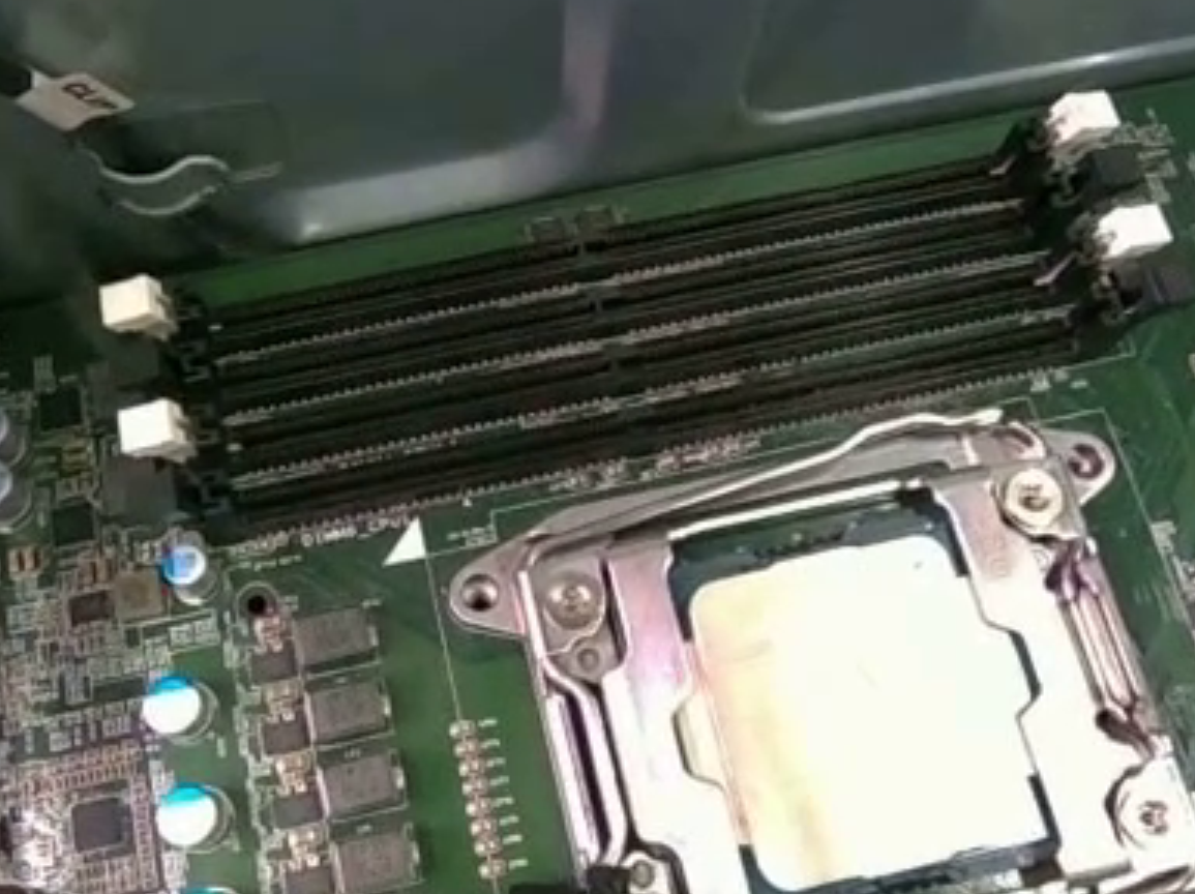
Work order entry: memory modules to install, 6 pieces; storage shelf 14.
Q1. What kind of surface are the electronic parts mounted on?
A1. A green circuit board

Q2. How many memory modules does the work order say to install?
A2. The work order says to install 6 memory modules.

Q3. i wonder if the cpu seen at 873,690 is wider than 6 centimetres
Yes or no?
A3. No.

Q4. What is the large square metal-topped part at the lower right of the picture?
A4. A CPU in its socket

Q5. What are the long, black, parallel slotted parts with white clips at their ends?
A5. Memory (RAM) slots

